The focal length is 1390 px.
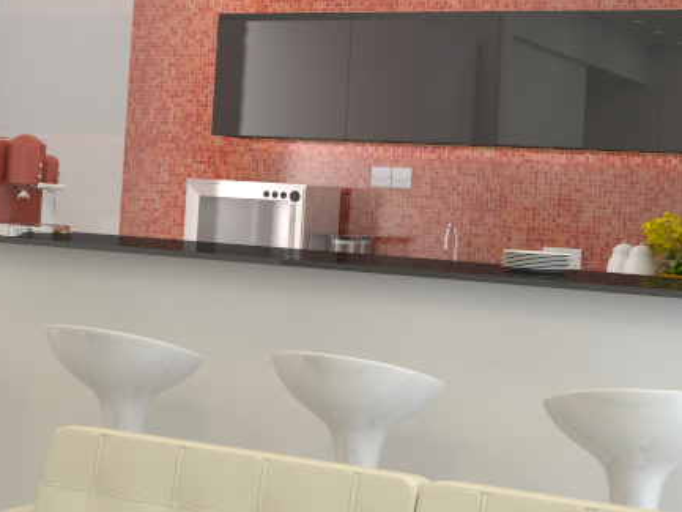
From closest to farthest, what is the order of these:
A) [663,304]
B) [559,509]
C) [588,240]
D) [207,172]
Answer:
[559,509] → [663,304] → [588,240] → [207,172]

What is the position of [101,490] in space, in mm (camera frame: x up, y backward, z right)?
(-443, -2712, -455)

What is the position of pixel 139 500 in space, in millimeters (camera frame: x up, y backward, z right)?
(-452, -2661, -376)

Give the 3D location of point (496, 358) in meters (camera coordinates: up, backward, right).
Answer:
(-0.28, -3.86, 0.43)

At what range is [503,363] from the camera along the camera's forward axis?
386cm

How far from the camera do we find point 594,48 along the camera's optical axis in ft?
21.5

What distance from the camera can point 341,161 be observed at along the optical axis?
7.54 meters

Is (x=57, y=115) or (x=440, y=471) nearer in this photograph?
(x=440, y=471)

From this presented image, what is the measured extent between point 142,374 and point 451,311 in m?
0.87

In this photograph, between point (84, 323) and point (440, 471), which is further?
point (84, 323)

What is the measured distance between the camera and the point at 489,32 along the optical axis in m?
6.78

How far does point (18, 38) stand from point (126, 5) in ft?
2.35

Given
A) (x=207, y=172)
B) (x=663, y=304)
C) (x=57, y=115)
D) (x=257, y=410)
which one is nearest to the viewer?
(x=663, y=304)

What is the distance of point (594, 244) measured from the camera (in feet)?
22.7

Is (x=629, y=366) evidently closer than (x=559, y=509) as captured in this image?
No

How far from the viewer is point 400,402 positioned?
3505 mm

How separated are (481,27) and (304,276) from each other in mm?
3025

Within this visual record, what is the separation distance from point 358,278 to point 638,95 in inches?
113

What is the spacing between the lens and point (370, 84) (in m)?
7.07

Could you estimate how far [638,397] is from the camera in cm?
311

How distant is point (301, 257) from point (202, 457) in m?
1.62

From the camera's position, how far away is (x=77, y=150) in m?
5.63

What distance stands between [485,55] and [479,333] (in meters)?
3.15
